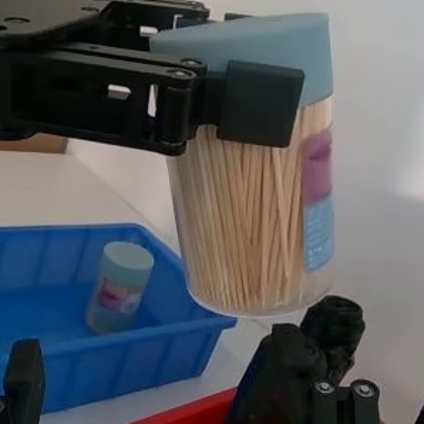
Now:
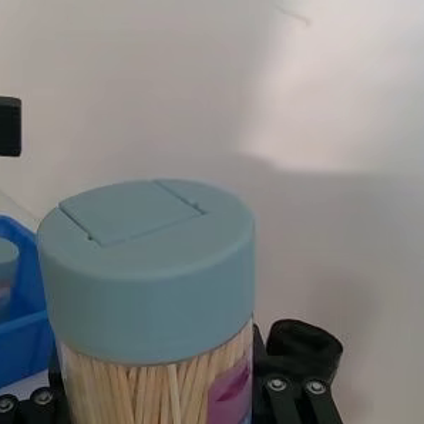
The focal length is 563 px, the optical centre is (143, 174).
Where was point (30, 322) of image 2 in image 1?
[160, 332]
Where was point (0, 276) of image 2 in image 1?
[135, 282]
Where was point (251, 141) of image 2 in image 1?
[413, 181]
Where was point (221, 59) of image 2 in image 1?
[387, 90]
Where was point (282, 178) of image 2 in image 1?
out of view
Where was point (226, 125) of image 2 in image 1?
[385, 161]
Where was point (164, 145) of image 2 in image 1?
hidden
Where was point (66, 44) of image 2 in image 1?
hidden
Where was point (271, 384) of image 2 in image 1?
on the gripper
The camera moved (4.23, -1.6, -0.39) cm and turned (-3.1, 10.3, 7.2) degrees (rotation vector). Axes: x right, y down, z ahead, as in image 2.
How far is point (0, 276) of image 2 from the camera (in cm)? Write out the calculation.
Same point in image 1: (135, 282)
Lens distortion: small
Corrected for the turn = (135, 282) rotated by (3.1, -10.3, -7.2) degrees = (45, 259)
Parallax in x = 45 − 0 = 45 px
Pixels from centre = 45 − 143 = -98 px
Depth = (focal length × move right − pixels from centre × move ahead) ÷ parallax = (563 × 4.23 − (-98) × (-0.39)) ÷ 45 = (2381.49 − 38.22) ÷ 45 = 2343.27 ÷ 45 = 52.1 cm
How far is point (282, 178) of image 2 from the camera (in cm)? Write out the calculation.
Same point in image 1: out of view, so can't triangulate
Depth by eye ≈ 52.3 cm
